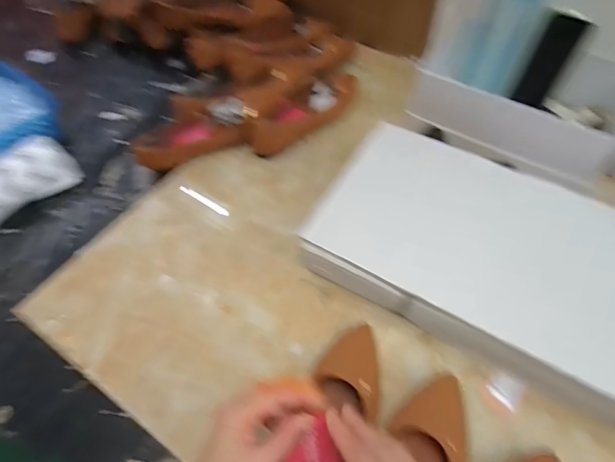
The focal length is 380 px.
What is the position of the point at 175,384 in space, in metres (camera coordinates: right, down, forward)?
(-0.156, 0.182, 0.450)

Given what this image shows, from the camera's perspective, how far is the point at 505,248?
0.516m

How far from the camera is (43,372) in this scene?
1.559 ft

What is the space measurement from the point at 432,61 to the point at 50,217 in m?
0.710

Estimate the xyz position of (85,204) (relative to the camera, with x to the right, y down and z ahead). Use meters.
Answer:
(-0.351, -0.043, 0.602)

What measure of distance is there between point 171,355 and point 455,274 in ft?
1.319

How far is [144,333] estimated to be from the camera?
484mm

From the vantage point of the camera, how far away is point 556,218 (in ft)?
1.598

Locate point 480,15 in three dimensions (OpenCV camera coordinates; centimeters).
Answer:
(28.6, -35.6, 61.9)

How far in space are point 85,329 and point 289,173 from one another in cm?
36.8

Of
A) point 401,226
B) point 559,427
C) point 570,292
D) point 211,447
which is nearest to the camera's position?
point 211,447

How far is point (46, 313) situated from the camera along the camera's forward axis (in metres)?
0.485

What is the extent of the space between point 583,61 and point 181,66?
779mm

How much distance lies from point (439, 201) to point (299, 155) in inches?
9.68

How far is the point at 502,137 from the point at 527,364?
0.355m

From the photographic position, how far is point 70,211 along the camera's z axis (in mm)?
588

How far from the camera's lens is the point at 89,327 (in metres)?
0.484

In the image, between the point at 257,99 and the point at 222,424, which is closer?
the point at 222,424

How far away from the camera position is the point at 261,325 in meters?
0.487

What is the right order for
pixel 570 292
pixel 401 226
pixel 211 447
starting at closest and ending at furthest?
pixel 211 447 → pixel 570 292 → pixel 401 226

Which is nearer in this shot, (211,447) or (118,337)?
(211,447)

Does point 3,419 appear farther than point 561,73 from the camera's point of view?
No

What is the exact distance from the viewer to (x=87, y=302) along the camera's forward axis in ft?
1.631
